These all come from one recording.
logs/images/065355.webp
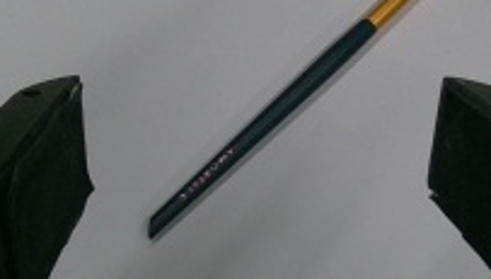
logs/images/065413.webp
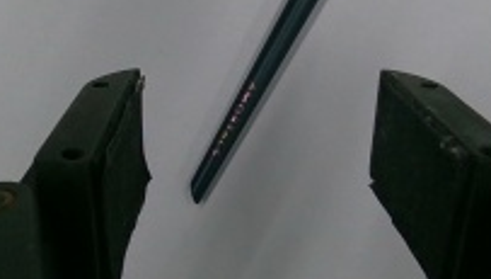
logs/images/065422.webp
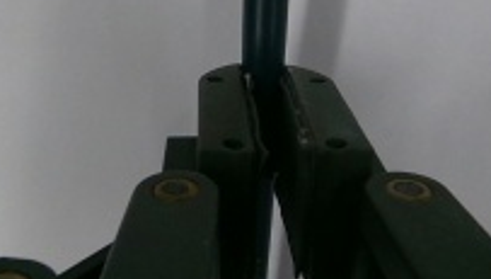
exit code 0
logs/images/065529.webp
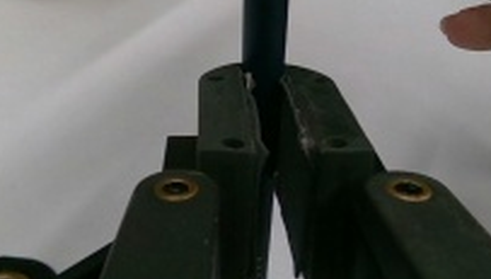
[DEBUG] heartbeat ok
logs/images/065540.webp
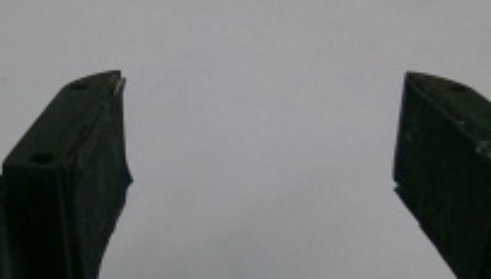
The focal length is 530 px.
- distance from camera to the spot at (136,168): 19.9 cm
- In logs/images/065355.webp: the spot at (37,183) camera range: 8.0 cm
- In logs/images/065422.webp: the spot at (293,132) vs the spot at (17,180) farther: the spot at (17,180)
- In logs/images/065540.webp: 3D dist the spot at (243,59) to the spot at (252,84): 1.7 cm
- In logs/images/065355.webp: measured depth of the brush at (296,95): 18.5 cm
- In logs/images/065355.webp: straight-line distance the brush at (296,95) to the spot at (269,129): 1.6 cm
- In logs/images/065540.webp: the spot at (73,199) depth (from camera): 7.4 cm
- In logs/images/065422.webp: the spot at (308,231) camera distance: 7.7 cm
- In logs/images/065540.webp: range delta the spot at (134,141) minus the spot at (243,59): -4.3 cm
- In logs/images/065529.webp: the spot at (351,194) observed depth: 8.0 cm
